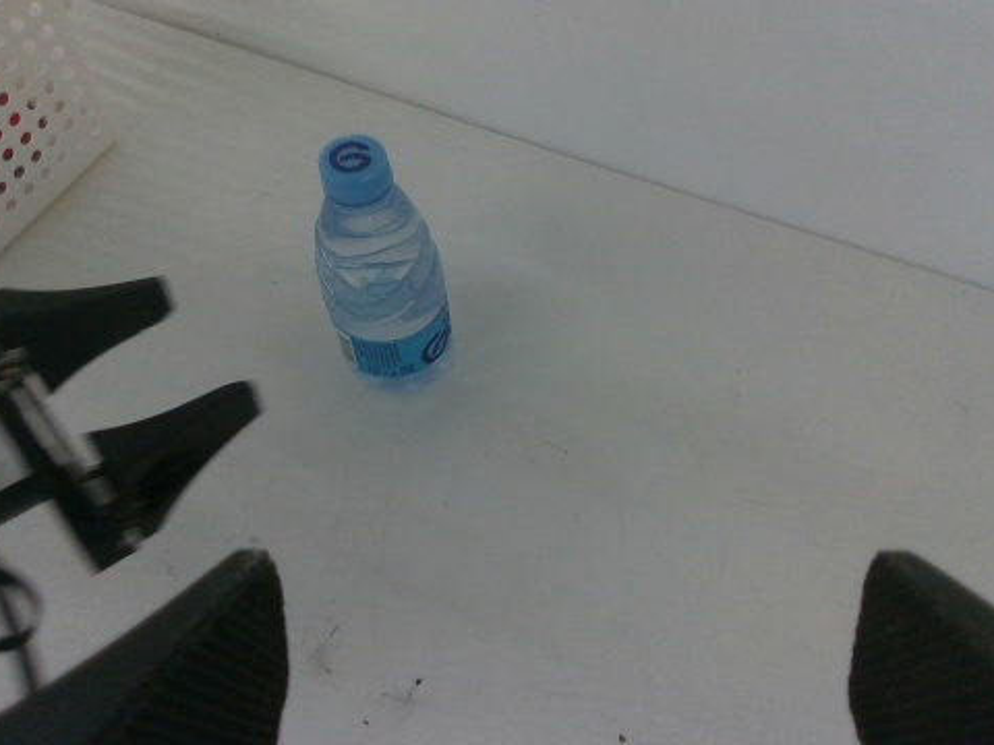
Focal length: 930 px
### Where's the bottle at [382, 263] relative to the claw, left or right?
left

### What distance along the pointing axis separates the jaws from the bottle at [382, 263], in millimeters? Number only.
351

